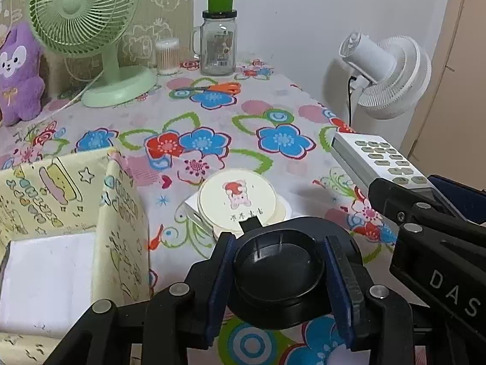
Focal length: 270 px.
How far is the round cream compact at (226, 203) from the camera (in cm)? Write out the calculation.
Real size ≈ 7.4 cm
Edges: (198, 214), (272, 187)
Apparent size = √((272 - 198)² + (214 - 187)²) = 79 px
Depth = focal length · real size / apparent size = 270 · 7.4 / 79 = 25.3 cm
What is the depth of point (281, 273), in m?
0.11
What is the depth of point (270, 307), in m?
0.10
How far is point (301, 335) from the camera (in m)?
0.18
